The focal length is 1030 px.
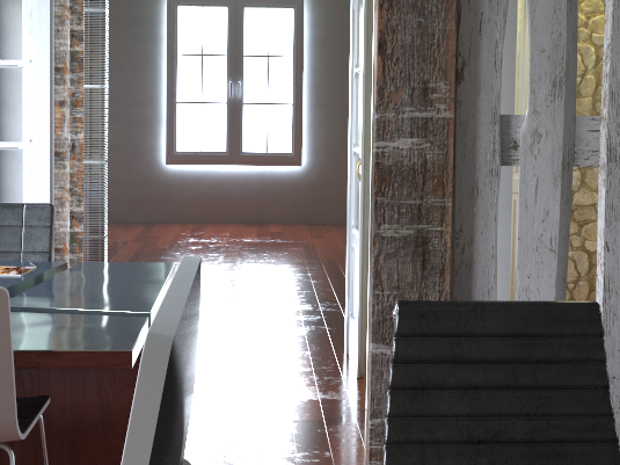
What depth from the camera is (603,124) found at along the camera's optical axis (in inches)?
93.0

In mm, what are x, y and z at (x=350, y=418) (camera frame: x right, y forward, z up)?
(184, 4696, -835)

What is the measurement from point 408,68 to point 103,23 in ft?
11.4

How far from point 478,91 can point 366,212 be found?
2950 millimetres

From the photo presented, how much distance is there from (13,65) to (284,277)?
3528 millimetres

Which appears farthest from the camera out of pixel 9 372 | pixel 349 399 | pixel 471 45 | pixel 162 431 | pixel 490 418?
pixel 349 399

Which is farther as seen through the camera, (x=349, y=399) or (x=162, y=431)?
(x=349, y=399)

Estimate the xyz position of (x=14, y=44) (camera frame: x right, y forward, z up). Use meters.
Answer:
(-1.65, 5.69, 1.05)

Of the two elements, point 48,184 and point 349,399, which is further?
point 48,184

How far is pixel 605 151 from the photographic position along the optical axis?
2.36 meters

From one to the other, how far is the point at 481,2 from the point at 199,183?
988 cm

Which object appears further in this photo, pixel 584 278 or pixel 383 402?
pixel 584 278

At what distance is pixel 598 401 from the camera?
80.9 inches

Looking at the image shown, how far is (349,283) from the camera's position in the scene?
5821 millimetres

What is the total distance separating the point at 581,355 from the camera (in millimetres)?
2057

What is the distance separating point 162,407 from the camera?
2.87 ft

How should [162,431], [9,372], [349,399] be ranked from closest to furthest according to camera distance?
1. [162,431]
2. [9,372]
3. [349,399]

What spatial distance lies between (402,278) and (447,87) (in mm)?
442

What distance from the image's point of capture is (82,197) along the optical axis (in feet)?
17.9

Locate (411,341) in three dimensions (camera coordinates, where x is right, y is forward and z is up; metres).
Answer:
(0.20, 2.04, -0.21)

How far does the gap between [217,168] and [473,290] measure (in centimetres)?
980

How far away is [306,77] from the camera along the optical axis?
11.9m

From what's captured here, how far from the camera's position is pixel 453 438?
79.7 inches
